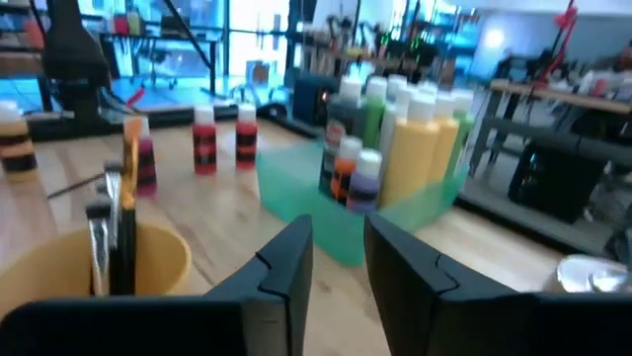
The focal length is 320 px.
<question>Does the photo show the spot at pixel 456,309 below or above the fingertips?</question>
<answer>below</answer>
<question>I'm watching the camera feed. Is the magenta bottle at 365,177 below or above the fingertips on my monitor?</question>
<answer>above</answer>
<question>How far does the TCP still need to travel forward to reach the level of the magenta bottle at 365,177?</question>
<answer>22.9 cm</answer>
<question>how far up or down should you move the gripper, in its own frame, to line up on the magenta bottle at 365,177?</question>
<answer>6.9 cm down</answer>
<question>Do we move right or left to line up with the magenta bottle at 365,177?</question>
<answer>right</answer>
